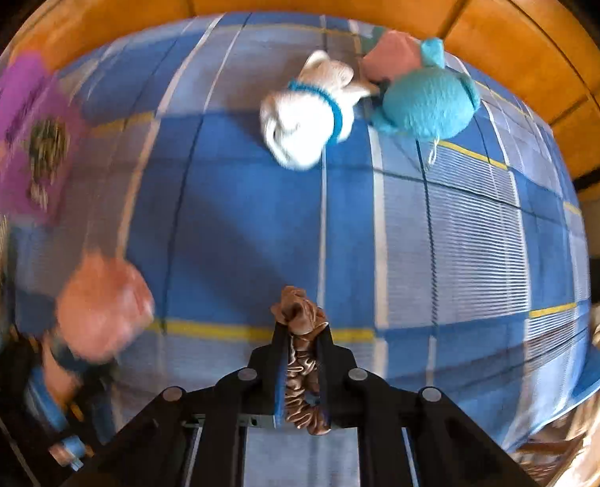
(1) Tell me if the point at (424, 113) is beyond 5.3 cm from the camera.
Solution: Yep
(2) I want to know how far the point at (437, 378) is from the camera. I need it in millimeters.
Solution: 128 mm
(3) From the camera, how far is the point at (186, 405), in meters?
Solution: 0.063 m
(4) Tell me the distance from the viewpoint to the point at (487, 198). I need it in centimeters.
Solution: 16.8 cm
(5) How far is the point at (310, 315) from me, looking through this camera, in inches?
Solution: 4.0 in
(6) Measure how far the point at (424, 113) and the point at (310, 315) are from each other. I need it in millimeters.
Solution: 145 mm
